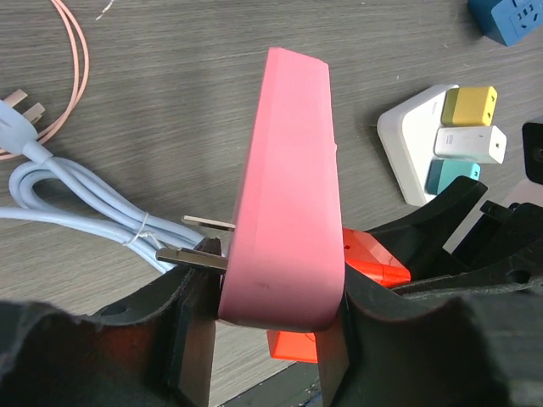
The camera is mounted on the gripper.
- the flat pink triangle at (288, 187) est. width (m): 0.03
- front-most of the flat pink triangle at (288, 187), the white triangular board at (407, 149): flat pink triangle
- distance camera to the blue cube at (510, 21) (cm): 39
